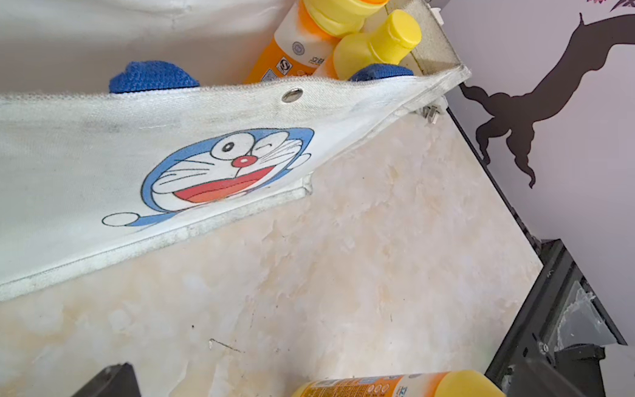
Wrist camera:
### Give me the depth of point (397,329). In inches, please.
Depth: 19.3 inches.

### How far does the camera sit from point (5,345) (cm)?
The depth is 29.7 centimetres.

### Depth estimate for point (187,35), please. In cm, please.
I'd say 33.1 centimetres.

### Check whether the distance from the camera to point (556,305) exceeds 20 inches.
yes

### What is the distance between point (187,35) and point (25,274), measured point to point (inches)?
roughly 8.2 inches

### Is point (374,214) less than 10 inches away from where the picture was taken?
no

